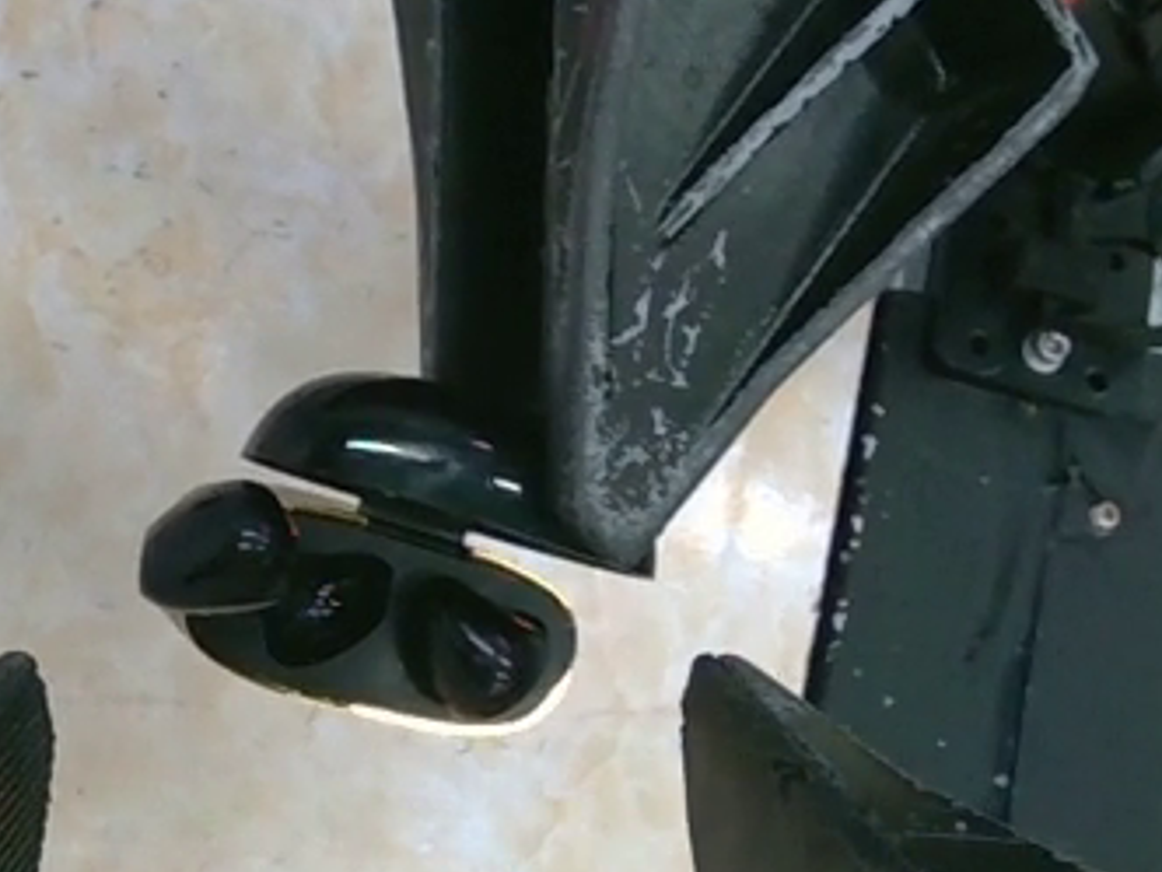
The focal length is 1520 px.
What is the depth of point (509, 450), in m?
0.172
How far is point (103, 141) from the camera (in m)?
0.424
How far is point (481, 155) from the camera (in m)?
0.184
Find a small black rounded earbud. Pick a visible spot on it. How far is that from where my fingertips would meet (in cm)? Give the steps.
Where the fingertips would meet: pixel (367, 698), depth ≈ 14.9 cm
Small black rounded earbud: pixel (215, 562), depth ≈ 16.8 cm
Ahead = object depth - fingertip depth = 16.8 - 14.9 = 1.9 cm
Right of the fingertips ≈ -1.7 cm
Down from the fingertips ≈ -1.3 cm
Distance = √(ahead² + right² + down²) = √(1.9² + (-1.7)² + (-1.3)²) = 2.9 cm
